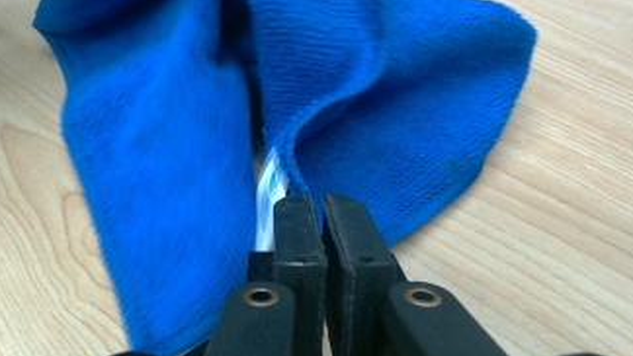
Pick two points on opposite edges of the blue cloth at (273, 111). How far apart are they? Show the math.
Real span ≈ 17.3 cm
Endpoints: (79, 175), (533, 28)
Apparent span = √((533 − 79)² + (175 − 28)²) = 477 px
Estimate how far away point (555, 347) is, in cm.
11.9
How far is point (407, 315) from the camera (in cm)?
6.4
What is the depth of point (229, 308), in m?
0.07
